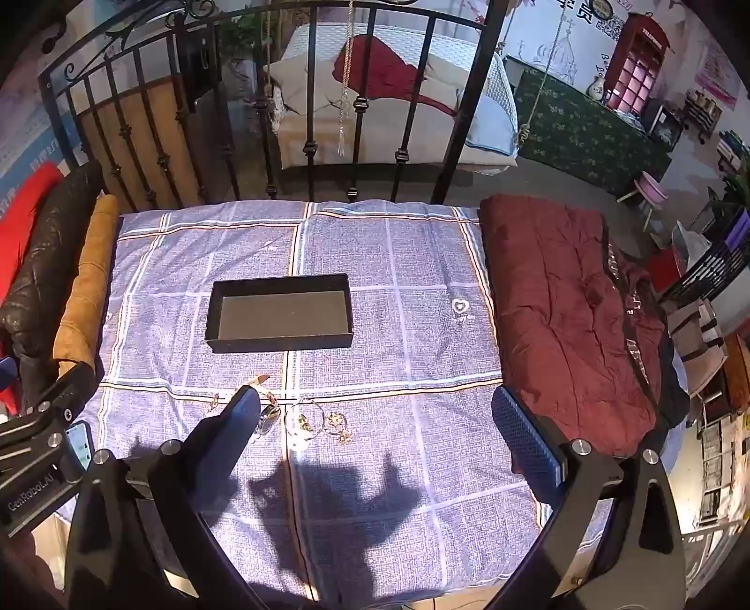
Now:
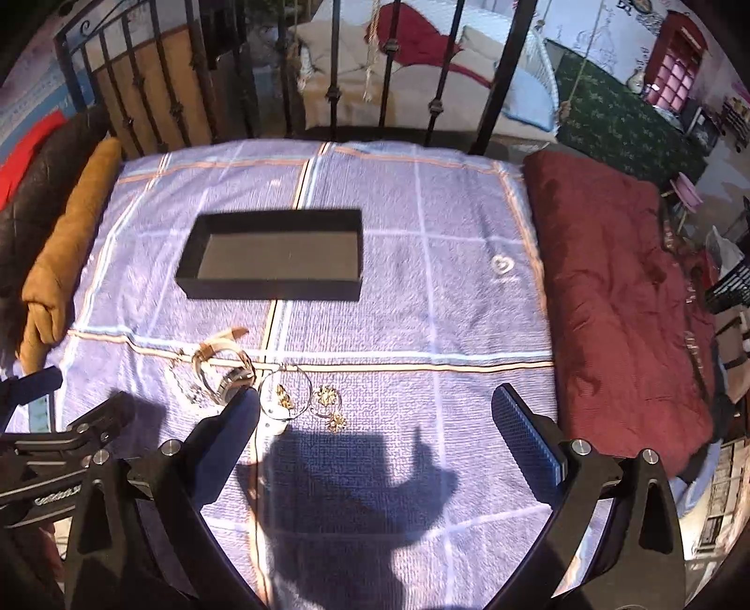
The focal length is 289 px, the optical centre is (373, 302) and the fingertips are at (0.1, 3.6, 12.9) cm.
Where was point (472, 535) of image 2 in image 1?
[453, 511]
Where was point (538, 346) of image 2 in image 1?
[491, 368]
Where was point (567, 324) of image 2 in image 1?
[513, 349]
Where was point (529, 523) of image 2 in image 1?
[496, 500]
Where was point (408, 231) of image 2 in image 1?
[384, 285]
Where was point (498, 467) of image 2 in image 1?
[466, 459]
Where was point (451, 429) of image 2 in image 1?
[427, 435]
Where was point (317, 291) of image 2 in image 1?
[319, 342]
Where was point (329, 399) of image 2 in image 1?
[338, 421]
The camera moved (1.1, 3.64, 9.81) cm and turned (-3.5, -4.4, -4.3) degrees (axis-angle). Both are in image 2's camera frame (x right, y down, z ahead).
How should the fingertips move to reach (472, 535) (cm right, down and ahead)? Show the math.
In image 1: (453, 511)
Lens distortion: too large to triangulate
Estimated depth: about 18.1 cm
Right of the camera: about 8.7 cm
Down from the camera: about 20.5 cm
Offset = (right, down, depth) - fingertips = (8.7, 20.5, 18.1) - (0.1, 3.6, 12.9) = (8.6, 16.9, 5.2) cm
Between the fingers? no
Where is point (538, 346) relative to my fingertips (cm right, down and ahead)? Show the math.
In image 1: (491, 368)
Lens distortion: too large to triangulate
Estimated depth: about 28.1 cm
Right of the camera: about 18.3 cm
Down from the camera: about 4.9 cm
Offset = (right, down, depth) - fingertips = (18.3, 4.9, 28.1) - (0.1, 3.6, 12.9) = (18.2, 1.3, 15.2) cm
Between the fingers? no
